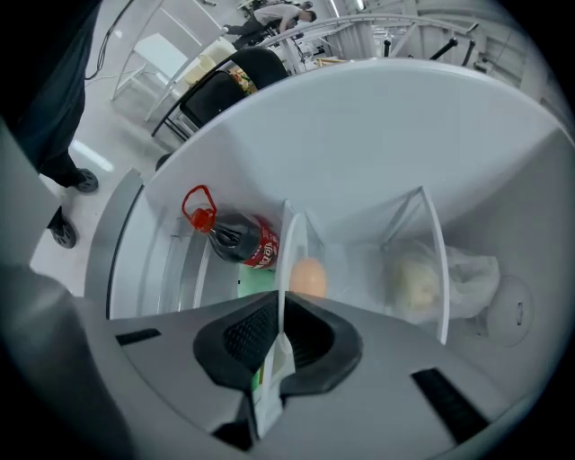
Depth-wise, of the egg at pixel (308,277) and the dark cola bottle at pixel (234,241), the nearer is the egg.
The spot at (304,303) is at a depth of 83 millimeters.
The picture puts the spot at (180,221) at a depth of 304 millimeters.
From where the picture was taken, the spot at (333,204) is about 213 millimeters away.
The depth of the spot at (200,282) is 231 millimeters.
The spot at (177,233) appears at a camera distance of 295 millimeters.
From the egg at pixel (308,277) to the dark cola bottle at pixel (234,241) it is 142 millimeters.
